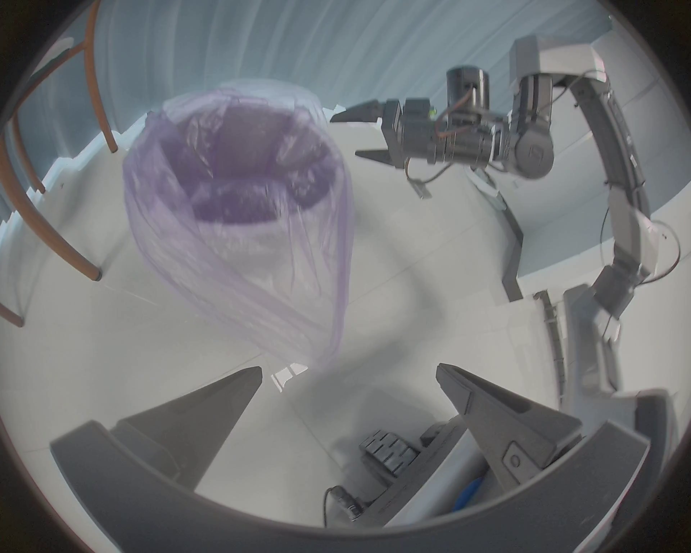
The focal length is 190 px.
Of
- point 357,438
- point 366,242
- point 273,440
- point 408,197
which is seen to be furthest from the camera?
point 408,197

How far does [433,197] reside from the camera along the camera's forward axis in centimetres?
80.8

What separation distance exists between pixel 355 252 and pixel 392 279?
5.10 inches

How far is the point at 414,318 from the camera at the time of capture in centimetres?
50.6

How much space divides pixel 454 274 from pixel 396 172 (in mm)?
497

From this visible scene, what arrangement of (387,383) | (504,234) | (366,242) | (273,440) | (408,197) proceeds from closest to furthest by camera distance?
(273,440) < (387,383) < (366,242) < (408,197) < (504,234)

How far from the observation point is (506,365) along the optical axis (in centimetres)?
66.4

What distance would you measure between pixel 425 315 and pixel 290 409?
0.43 meters

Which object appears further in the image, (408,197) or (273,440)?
(408,197)

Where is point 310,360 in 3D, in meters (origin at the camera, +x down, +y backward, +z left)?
(0.169, -0.360, 0.071)

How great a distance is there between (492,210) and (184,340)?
196.5 cm

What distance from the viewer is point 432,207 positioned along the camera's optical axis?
76.9cm

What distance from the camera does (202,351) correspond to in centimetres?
27.9

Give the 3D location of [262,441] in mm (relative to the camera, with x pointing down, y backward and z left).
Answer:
(311, -264, 158)

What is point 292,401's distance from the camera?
1.039 feet

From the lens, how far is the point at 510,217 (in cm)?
137.6

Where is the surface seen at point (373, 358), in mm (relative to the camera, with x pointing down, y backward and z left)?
(192, -418, -66)

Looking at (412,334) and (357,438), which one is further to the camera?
(412,334)

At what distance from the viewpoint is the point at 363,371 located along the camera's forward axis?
0.40 metres

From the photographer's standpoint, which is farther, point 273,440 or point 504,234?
point 504,234

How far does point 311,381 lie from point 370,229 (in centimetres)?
43.4

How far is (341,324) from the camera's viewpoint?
41.2 centimetres

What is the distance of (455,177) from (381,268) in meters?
1.11
